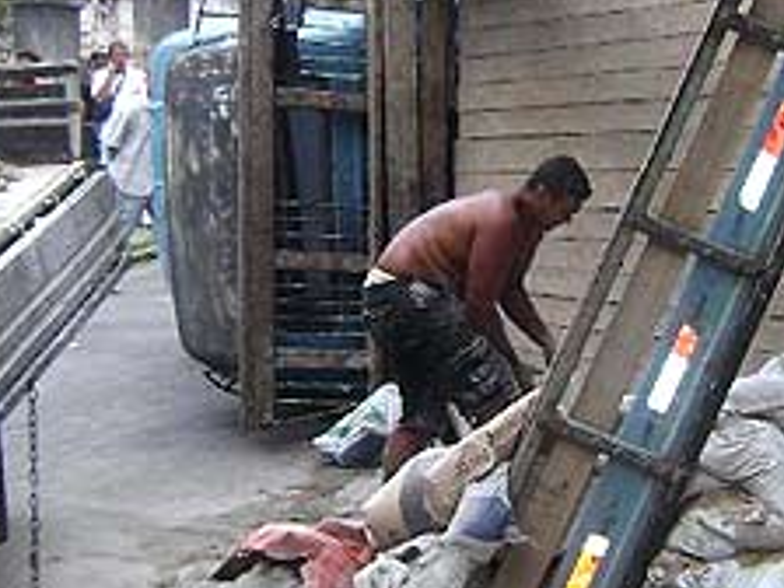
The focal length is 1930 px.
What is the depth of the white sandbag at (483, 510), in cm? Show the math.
Endpoints: (496, 466), (496, 544)
Physical size ~ 20.3 cm
Size in the image = 544 - 466 = 78 px
Depth = focal length * physical size / size in the image = 1930 * 20.3 / 78 = 502.3 cm
